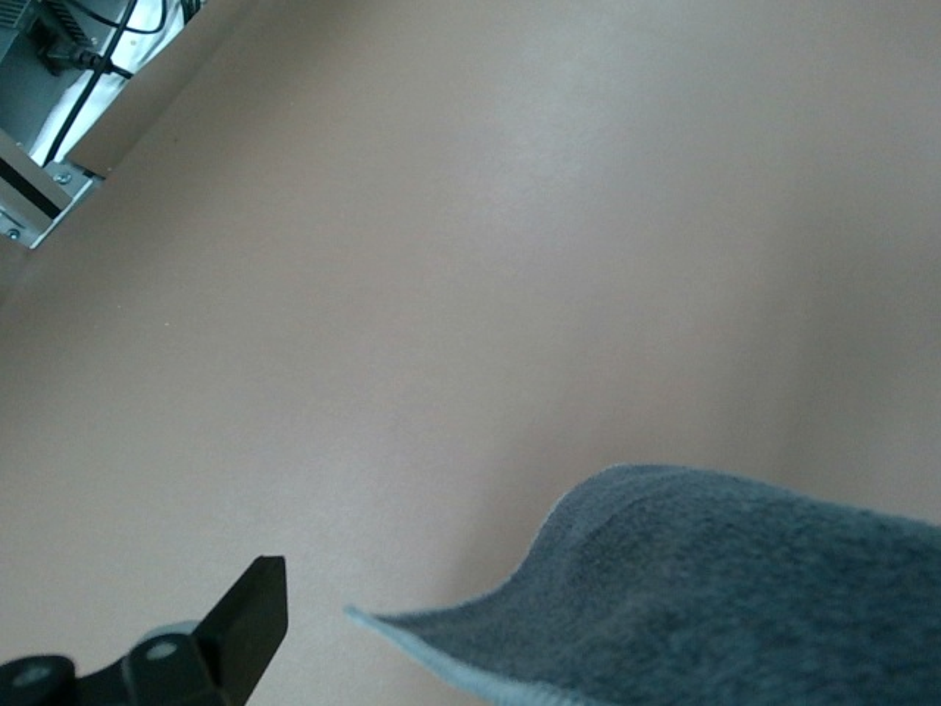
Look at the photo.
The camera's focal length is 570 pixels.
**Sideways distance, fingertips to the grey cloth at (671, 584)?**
6.6 centimetres right.

